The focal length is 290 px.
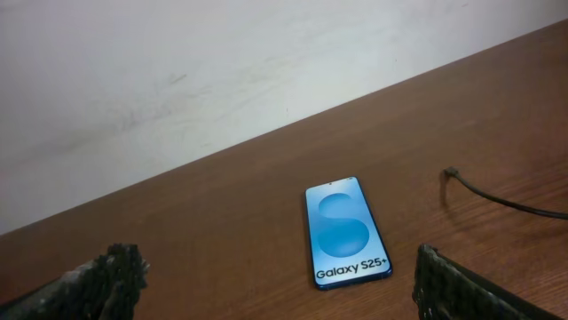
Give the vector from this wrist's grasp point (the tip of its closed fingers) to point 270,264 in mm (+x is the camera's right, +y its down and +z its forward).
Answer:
(-15, 83, 230)

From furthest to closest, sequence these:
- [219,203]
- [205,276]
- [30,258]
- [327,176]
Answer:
1. [30,258]
2. [219,203]
3. [327,176]
4. [205,276]

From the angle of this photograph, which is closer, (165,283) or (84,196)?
(165,283)

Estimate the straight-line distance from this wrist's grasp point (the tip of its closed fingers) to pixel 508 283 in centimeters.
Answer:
23.9

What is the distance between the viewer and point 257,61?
57.6cm

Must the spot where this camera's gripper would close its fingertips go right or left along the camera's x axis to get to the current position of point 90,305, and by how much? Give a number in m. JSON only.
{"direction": "left", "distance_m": 0.047}

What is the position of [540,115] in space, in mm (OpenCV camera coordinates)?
(363, -65, 403)

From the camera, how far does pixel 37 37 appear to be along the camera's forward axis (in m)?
0.48

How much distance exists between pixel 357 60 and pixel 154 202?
0.50 m

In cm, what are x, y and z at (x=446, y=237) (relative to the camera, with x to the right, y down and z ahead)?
(16.2, 7.6, 28.5)

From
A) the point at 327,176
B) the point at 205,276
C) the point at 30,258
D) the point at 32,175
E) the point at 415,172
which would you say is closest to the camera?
the point at 205,276

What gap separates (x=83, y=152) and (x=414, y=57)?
0.73 m

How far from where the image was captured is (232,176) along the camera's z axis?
523 mm

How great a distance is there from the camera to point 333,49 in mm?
598

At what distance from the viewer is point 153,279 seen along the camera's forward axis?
359 mm

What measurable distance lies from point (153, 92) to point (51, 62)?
0.562ft

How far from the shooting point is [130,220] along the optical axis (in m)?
0.50

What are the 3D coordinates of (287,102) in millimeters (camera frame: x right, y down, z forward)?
(5, -126, 624)

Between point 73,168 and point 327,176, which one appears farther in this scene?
point 73,168

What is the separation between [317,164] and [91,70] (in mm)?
443

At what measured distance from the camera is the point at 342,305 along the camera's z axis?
260 millimetres

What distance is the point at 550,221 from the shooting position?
26.6 centimetres

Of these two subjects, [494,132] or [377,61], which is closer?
[494,132]

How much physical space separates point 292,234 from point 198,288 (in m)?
0.12

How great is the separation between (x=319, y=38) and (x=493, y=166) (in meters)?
0.39

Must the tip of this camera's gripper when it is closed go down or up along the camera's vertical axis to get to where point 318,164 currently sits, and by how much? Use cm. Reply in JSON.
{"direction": "up", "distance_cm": 2.7}

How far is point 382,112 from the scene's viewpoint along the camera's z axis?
1.841 feet
